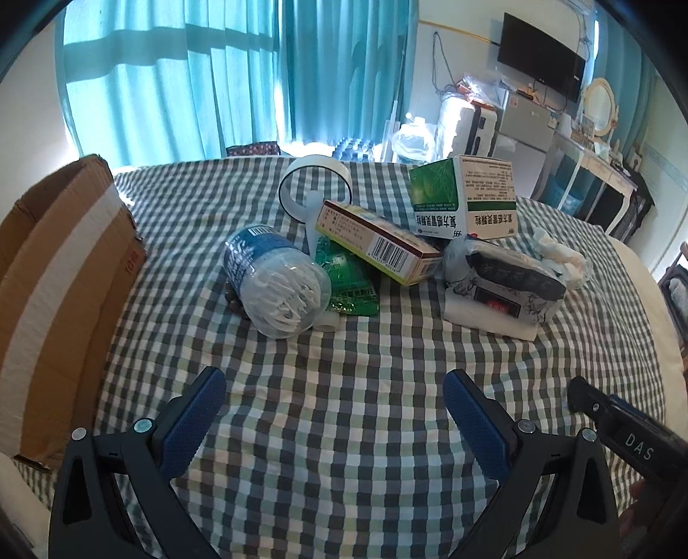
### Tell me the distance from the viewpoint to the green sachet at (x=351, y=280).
Estimated at 237 millimeters.

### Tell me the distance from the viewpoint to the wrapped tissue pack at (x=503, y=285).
Estimated at 203 millimeters.

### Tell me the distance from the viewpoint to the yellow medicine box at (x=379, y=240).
Estimated at 216 millimeters.

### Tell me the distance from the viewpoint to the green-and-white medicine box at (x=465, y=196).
Estimated at 204 millimeters.

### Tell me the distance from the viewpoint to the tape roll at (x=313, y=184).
Estimated at 368 millimeters.

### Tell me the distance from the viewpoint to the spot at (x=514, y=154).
Estimated at 1158 millimeters.

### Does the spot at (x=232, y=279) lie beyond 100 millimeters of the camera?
yes

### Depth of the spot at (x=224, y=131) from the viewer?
Approximately 1139 millimeters.

